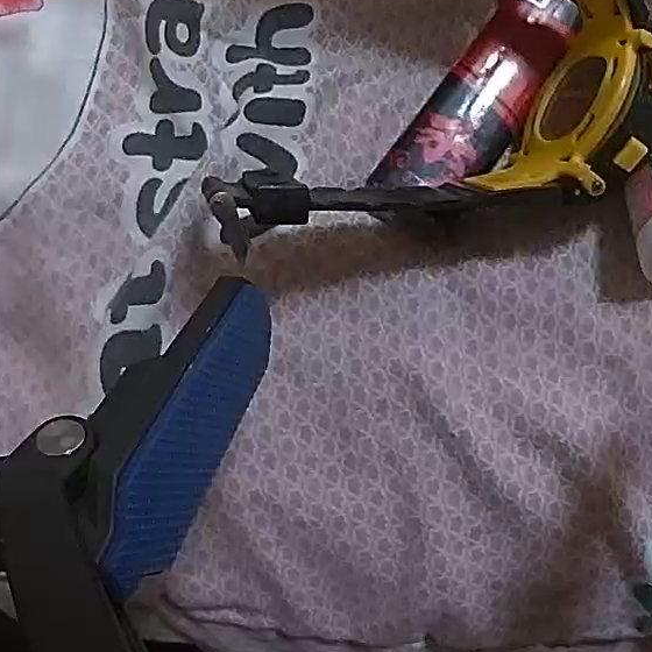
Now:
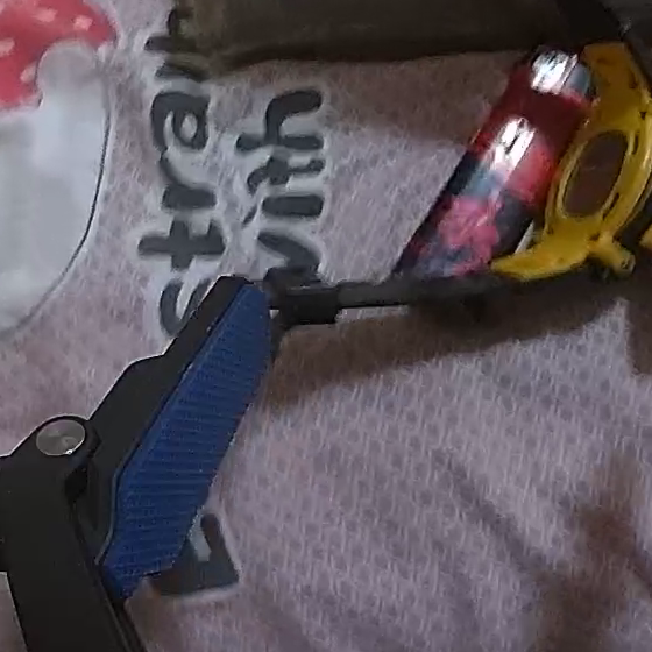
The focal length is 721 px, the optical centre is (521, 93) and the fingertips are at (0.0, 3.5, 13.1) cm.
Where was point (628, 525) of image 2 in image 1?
[583, 456]
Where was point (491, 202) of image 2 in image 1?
[470, 121]
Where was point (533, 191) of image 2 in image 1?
[512, 114]
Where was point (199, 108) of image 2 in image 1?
[193, 17]
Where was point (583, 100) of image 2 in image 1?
[568, 32]
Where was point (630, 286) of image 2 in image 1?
[602, 211]
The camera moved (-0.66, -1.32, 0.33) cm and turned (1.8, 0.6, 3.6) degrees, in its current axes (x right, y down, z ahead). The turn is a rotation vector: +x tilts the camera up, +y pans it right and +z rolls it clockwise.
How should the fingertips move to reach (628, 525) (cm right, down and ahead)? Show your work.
Match in image 1: (583, 456)
Lens distortion: too large to triangulate
Depth ~ 13.9 cm
Right of the camera ~ 2.4 cm
Down from the camera ~ 9.7 cm
From the fingertips = (right, down, depth) - fingertips = (2.4, 9.7, 13.9) - (0.0, 3.5, 13.1) = (2.4, 6.2, 0.8) cm
Would closing now pinch that exact spot? no
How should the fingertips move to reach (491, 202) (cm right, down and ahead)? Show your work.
Match in image 1: (470, 121)
Lens distortion: small
Corrected for the turn = (470, 121) rotated by (-1.8, -0.6, -3.6) degrees = (465, 147)
Disparity in y = 147 - 202 = -55 px
Pixels from centre = 147 - 93 = 54 px
Depth = (focal length * move down - pixels from centre * move ahead) / disparity = (721 * (-1.32) - 54 * 0.33) / (-55) = (-951.72 - 17.82) / (-55) = -969.54 / (-55) = 17.6 cm
Right of the camera = (x - centre x) * depth / focal length = (491 - 521) * 17.6 / 721 = -0.7 cm
Down from the camera = (y - centre y) * depth / focal length = (202 - 93) * 17.6 / 721 = 2.7 cm
From the fingertips = (right, down, depth) - fingertips = (-0.7, 2.7, 17.6) - (0.0, 3.5, 13.1) = (-0.7, -0.8, 4.5) cm
Would closing now pinch that exact spot? no
